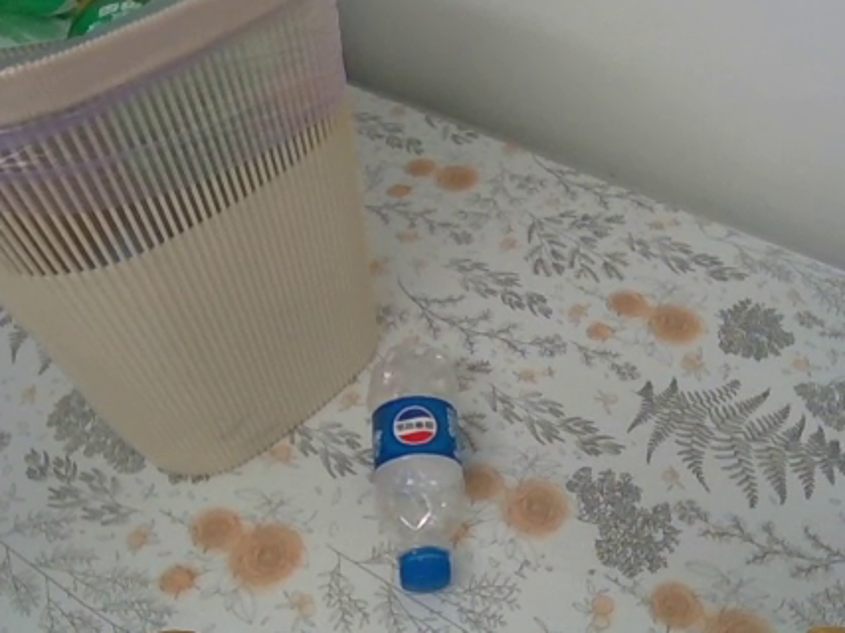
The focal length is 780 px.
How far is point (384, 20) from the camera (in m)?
0.837
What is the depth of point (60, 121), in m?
0.320
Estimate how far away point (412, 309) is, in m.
0.627
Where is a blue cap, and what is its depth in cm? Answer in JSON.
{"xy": [428, 564], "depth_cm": 45.2}
